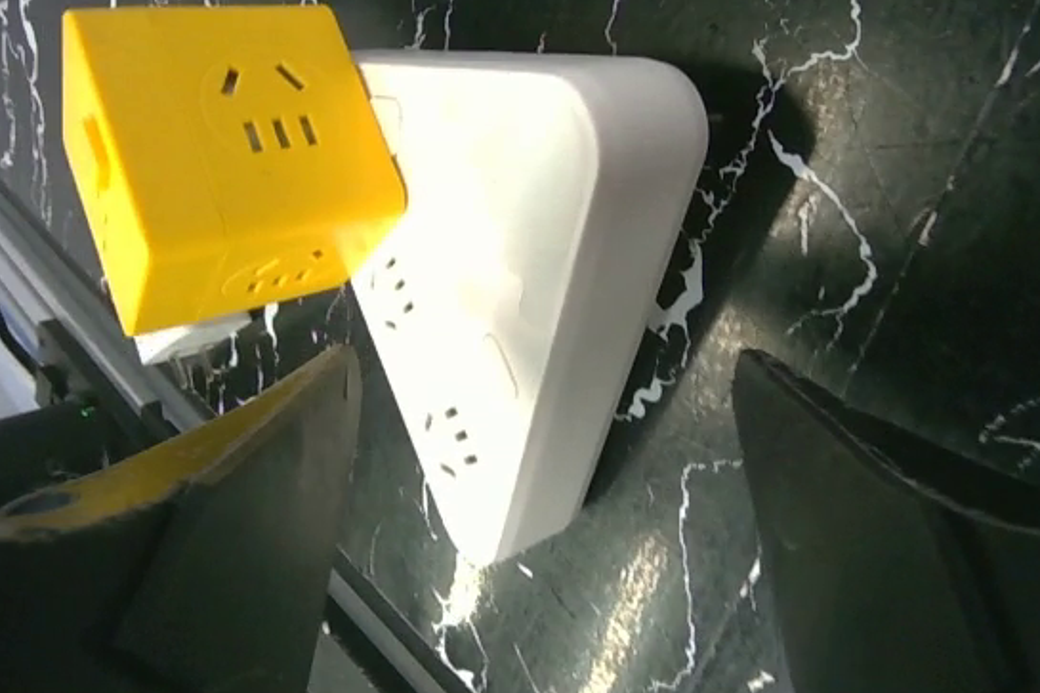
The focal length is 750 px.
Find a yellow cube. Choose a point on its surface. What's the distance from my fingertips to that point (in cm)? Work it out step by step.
Where the fingertips would meet: pixel (548, 365), depth: about 14.9 cm
Yellow cube: pixel (237, 182), depth: about 15.7 cm
Forward = object depth - fingertip depth = 15.7 - 14.9 = 0.8 cm
Right of the fingertips: about -6.6 cm
Down from the fingertips: about -3.7 cm
Distance = sqrt(forward^2 + right^2 + down^2) = sqrt(0.8^2 + (-6.6)^2 + (-3.7)^2) = 7.6 cm
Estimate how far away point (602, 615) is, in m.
0.21
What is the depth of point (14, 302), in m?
0.54
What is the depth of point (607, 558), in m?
0.21
